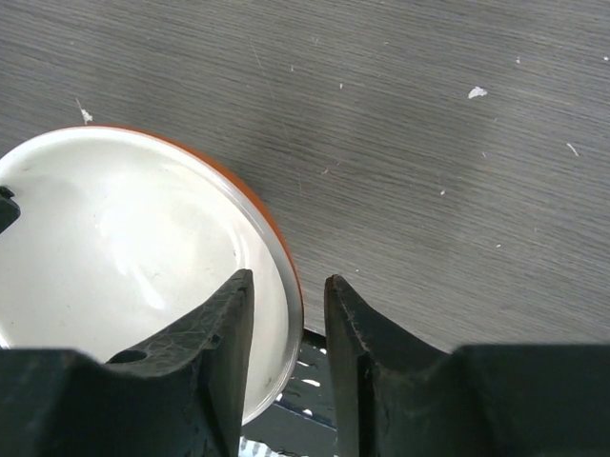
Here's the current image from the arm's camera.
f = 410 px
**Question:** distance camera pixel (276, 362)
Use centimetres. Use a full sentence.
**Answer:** Relative to the camera, pixel (276, 362) sits at a depth of 13.5 cm.

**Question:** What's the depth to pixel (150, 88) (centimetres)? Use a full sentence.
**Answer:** Pixel (150, 88) has a depth from the camera of 29.7 cm.

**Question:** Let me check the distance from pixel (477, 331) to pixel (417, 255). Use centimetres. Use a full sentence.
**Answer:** Measured in 3D, the distance from pixel (477, 331) to pixel (417, 255) is 6.6 cm.

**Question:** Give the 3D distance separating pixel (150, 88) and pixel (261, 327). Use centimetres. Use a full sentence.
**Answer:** The actual distance between pixel (150, 88) and pixel (261, 327) is close to 22.5 cm.

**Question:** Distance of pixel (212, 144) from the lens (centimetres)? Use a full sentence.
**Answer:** The estimated depth of pixel (212, 144) from the camera is 29.6 cm.

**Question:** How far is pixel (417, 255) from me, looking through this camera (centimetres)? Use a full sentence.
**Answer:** By my estimate, pixel (417, 255) is 27.9 cm from the camera.

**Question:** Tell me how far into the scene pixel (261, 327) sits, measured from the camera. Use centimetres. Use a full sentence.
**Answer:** The distance from the camera to pixel (261, 327) is 14.8 cm.

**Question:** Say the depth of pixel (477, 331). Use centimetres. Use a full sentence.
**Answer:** From the viewpoint of this photo, pixel (477, 331) is 28.1 cm away.

